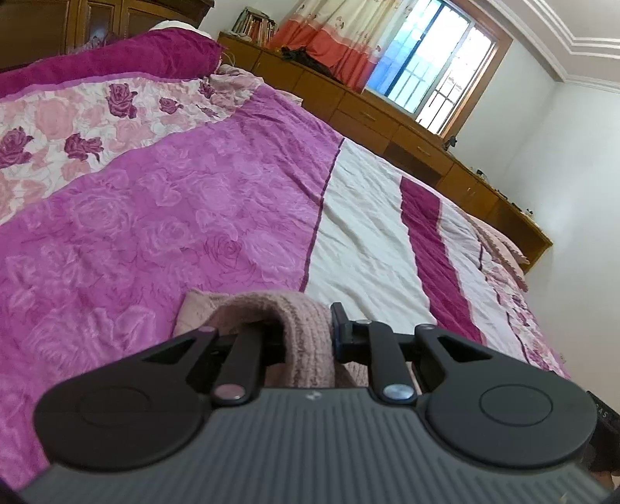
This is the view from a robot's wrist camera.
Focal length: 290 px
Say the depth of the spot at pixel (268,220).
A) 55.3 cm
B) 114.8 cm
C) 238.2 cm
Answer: A
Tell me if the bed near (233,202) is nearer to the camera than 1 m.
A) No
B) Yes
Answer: B
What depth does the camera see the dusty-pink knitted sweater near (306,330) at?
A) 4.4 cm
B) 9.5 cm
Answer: B
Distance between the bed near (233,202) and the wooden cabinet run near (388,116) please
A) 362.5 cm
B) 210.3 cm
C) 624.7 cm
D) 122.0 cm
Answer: B
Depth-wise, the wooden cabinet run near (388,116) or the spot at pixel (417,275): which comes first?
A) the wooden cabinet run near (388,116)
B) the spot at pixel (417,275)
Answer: B
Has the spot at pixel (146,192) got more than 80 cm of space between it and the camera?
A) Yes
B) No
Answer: B
